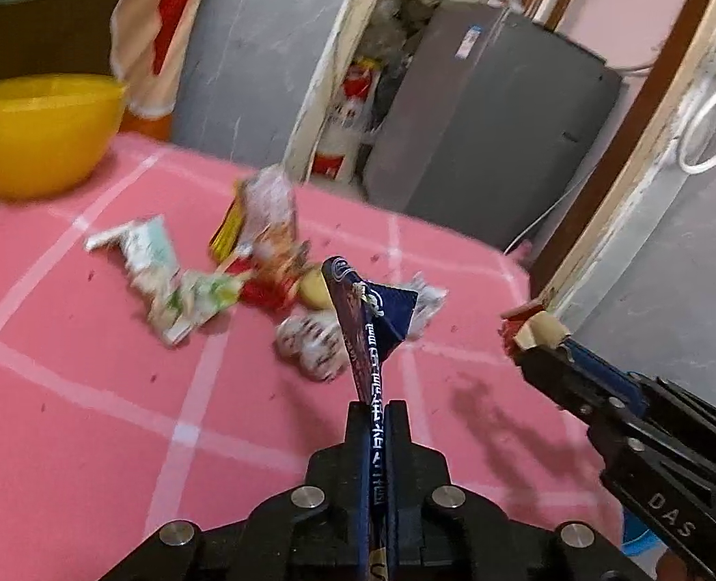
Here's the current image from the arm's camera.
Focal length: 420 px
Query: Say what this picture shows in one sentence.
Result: A black gripper is holding a dark blue wrapper over a pink-covered table littered with crumpled wrappers, with a yellow bowl off to the left.
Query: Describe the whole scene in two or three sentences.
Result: A black gripper holds a dark blue wrapper above a table covered with a pink cloth that has pale crossing lines. Several crumpled wrappers and small dark crumbs are scattered on the cloth, and a yellow bowl sits at the left edge. Behind the table are grey walls, a doorway and a tall grey appliance or cabinet.
Query: Nearer to camera: point (145, 188), or point (554, 465)?
Result: point (554, 465)
Query: depth of the grey cabinet at pixel (492, 119)
Report lengths in m. Roughly is fine. Leave out the unit.
Result: 1.03
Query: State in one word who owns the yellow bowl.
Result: Unknown
